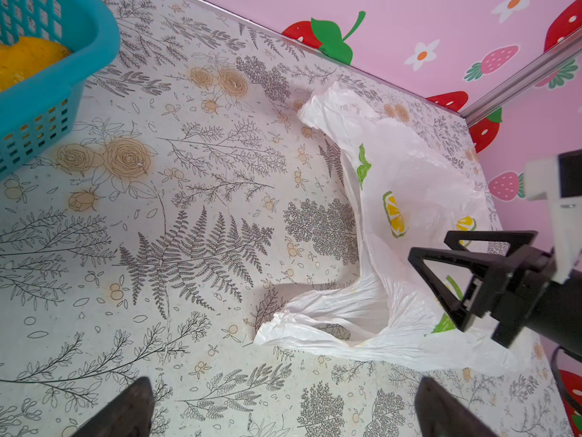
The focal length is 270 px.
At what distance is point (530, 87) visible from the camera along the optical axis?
0.647m

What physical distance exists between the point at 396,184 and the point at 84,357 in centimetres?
39.7

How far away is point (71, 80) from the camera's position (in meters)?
0.164

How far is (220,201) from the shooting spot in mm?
298

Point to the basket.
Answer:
[38,111]

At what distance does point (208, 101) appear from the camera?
1.103 feet

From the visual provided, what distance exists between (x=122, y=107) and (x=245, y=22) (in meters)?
0.241

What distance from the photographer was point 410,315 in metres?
0.301

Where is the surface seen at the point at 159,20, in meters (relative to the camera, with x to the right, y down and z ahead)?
(-0.162, -0.225, 0.341)

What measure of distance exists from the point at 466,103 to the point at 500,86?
71 mm

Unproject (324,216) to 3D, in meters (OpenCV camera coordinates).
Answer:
(0.045, 0.000, 0.364)

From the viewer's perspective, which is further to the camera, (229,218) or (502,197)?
(502,197)

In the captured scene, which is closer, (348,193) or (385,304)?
(385,304)

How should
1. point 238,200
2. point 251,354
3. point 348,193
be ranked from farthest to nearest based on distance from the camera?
point 348,193 → point 238,200 → point 251,354

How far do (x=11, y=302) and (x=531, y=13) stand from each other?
0.832 m

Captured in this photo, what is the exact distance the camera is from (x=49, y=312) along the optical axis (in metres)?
0.197

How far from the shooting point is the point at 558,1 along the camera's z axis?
1.687 ft

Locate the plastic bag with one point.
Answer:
(411, 186)

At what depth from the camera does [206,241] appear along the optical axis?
27.5cm
